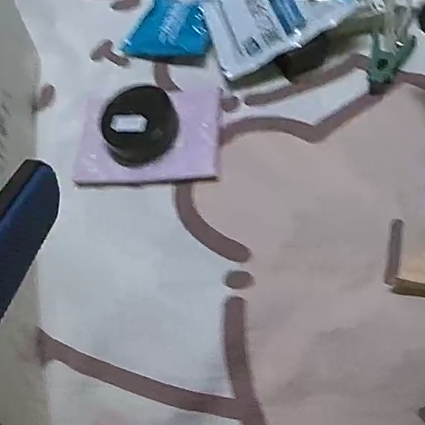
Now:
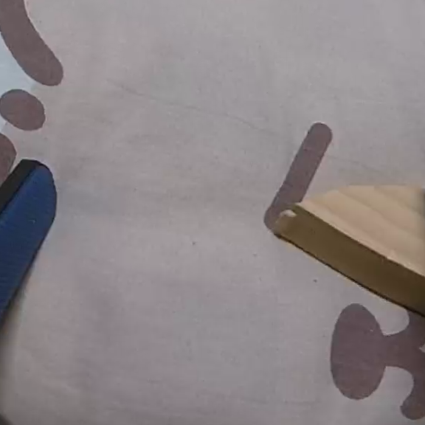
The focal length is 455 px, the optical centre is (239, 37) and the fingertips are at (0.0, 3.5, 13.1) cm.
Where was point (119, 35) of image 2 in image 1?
[269, 217]
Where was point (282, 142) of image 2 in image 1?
[380, 238]
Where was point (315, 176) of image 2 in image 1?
[402, 252]
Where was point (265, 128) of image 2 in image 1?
[368, 236]
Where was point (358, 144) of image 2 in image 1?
[421, 222]
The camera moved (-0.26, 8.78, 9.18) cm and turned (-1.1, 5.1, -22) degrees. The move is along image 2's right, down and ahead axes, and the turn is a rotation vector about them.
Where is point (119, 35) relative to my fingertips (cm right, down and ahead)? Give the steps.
In image 1: (269, 217)
Lens distortion: too large to triangulate
Estimated depth ≈ 13.8 cm
Right of the camera ≈ -3.8 cm
Down from the camera ≈ 0.0 cm
From the fingertips = (right, down, depth) − fingertips = (-3.8, 0.0, 13.8) − (0.0, 3.5, 13.1) = (-3.8, -3.5, 0.7) cm
Would the fingertips close on that exact spot? no
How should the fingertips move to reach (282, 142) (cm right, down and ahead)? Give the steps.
In image 1: (380, 238)
Lens distortion: too large to triangulate
Estimated depth ≈ 12.1 cm
Right of the camera = (x − centre x) × depth ÷ focal length = (282 − 239) × 12.1 ÷ 455 = 1.1 cm
Down from the camera = (y − centre y) × depth ÷ focal length = (142 − 37) × 12.1 ÷ 455 = 2.8 cm
From the fingertips = (right, down, depth) − fingertips = (1.1, 2.8, 12.1) − (0.0, 3.5, 13.1) = (1.1, -0.7, -1.0) cm
Would the fingertips close on that exact spot? yes
